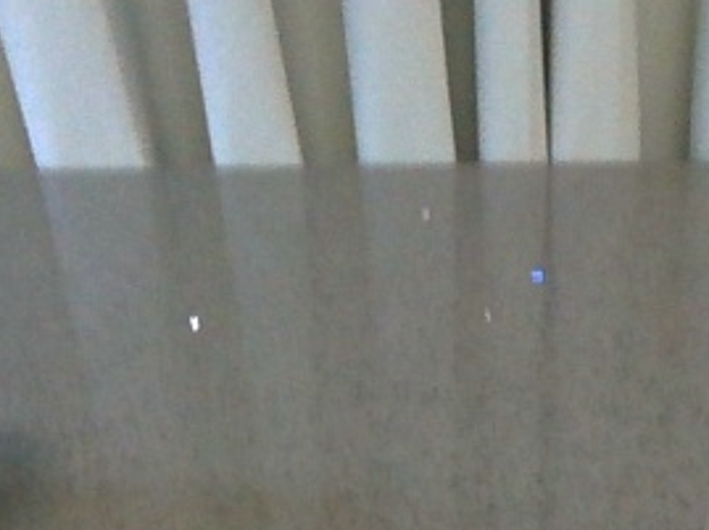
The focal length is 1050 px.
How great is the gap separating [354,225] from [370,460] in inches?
9.66

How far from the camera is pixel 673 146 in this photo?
73.1cm

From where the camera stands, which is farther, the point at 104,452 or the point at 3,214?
the point at 3,214

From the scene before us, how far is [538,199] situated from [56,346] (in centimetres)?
29.7

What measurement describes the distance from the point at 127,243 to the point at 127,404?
18.5 cm

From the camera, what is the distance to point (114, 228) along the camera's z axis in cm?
65.3

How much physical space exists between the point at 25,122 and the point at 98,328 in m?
0.30

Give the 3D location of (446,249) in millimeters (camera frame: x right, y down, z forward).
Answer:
(52, -9, 593)

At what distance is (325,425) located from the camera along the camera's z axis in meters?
0.43

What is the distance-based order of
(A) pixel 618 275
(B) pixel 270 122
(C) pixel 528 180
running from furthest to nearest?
(B) pixel 270 122, (C) pixel 528 180, (A) pixel 618 275

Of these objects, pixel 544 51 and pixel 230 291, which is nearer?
pixel 230 291

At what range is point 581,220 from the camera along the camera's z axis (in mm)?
617

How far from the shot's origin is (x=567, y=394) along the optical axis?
43.8cm

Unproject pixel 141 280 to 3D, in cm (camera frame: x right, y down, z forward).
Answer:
(-11.2, 1.0, 58.2)

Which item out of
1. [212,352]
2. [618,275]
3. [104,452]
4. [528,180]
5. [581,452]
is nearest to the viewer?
[581,452]

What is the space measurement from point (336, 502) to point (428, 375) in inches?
3.88

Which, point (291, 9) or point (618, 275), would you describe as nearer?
point (618, 275)

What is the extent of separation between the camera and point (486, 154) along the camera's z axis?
0.73m

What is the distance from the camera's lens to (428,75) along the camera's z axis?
2.337 ft

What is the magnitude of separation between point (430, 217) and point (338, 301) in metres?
0.12

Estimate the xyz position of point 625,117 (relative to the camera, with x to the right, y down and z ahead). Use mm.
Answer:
(183, -100, 705)

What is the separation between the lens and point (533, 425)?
418 millimetres

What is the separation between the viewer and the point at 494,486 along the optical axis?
382 millimetres
